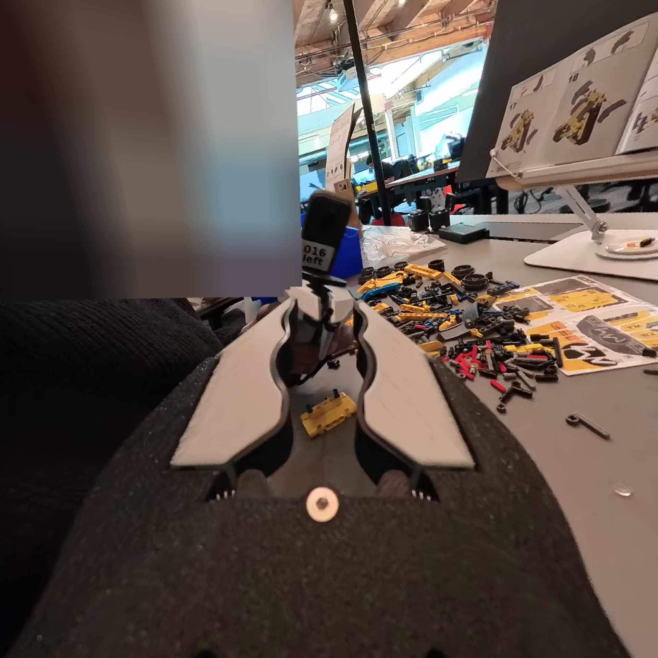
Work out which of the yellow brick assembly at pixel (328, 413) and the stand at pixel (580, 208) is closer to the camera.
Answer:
The yellow brick assembly
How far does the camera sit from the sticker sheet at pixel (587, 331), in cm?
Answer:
28.8 centimeters
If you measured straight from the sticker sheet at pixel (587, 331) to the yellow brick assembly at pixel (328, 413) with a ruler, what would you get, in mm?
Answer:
283 millimeters
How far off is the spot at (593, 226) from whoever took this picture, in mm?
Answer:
445 millimeters
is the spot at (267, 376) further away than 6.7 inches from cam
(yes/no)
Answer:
No
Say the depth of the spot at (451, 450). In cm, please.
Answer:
6.6 centimeters
